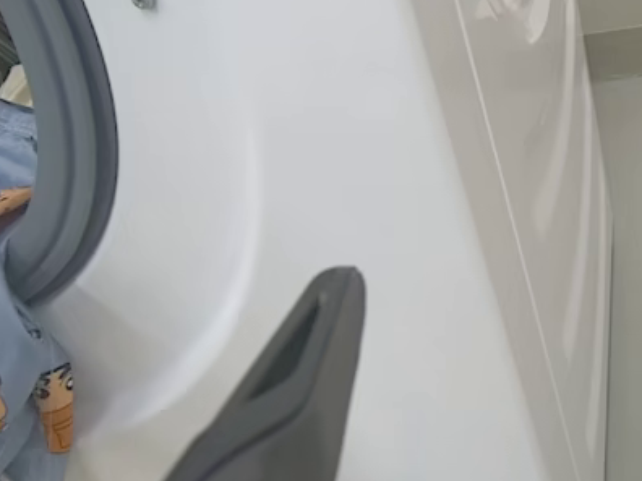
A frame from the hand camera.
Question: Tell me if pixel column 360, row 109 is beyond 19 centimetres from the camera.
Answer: Yes

